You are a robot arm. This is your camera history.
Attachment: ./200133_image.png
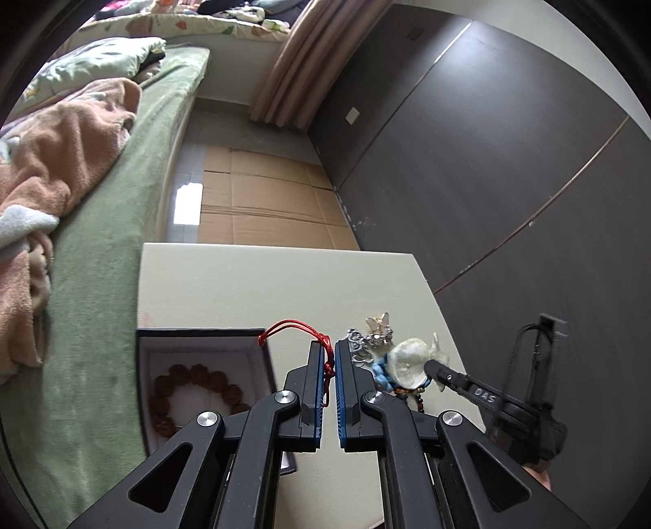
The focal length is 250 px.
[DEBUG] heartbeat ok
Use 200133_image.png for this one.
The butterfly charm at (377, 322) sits 32.8cm from the camera.
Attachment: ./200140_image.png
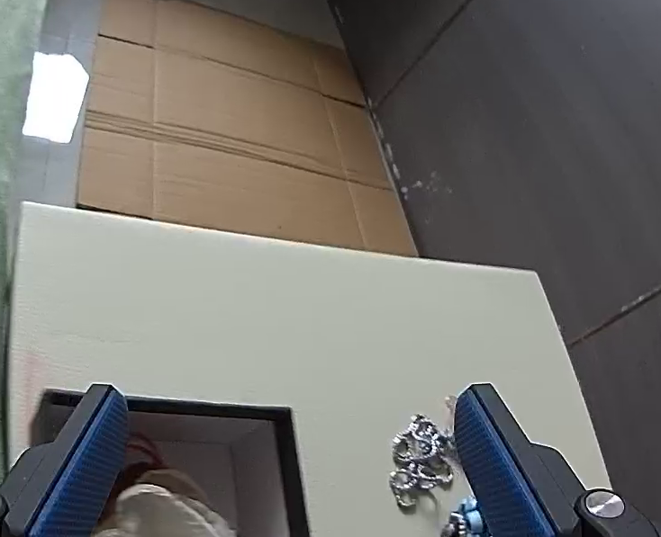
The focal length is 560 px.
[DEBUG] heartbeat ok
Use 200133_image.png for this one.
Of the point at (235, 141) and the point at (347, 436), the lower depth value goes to the point at (347, 436).
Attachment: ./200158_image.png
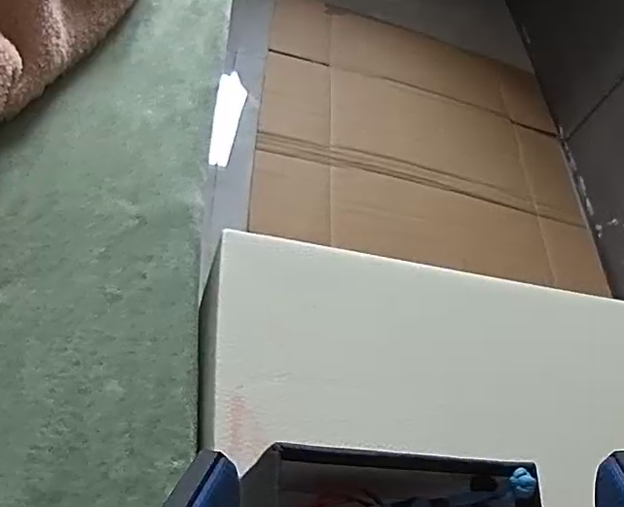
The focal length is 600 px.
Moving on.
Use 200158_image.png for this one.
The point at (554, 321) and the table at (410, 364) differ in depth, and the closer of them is the table at (410, 364).
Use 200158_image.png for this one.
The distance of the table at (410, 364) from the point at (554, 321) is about 11.0cm.
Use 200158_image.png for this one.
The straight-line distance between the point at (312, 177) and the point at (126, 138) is 67.6cm.
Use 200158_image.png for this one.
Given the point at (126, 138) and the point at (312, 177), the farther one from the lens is the point at (312, 177).
